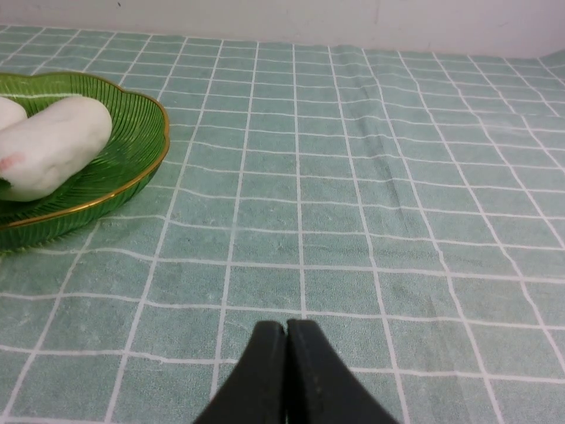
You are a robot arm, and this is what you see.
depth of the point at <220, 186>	42.6 centimetres.
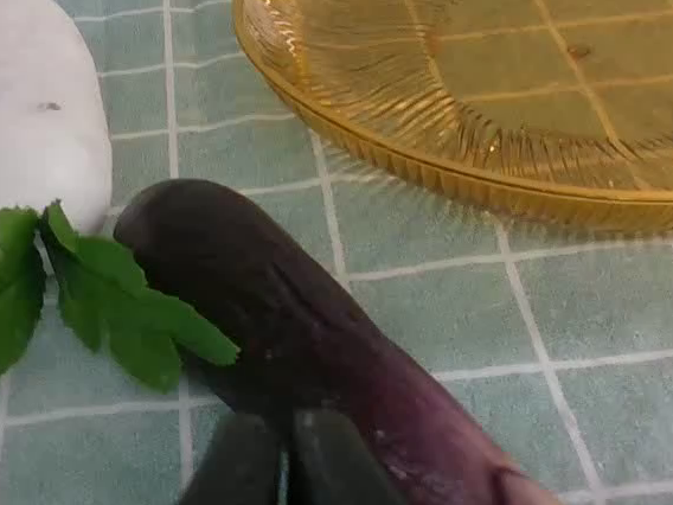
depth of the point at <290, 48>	37.9 centimetres.
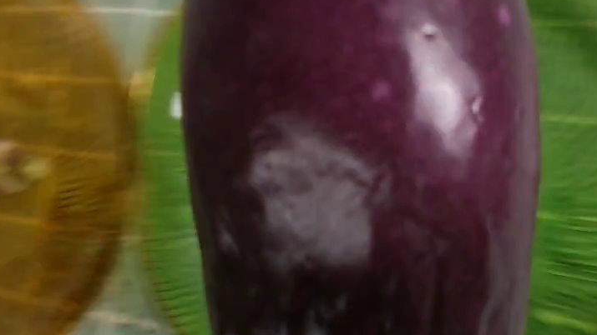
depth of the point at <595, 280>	27.9 centimetres.
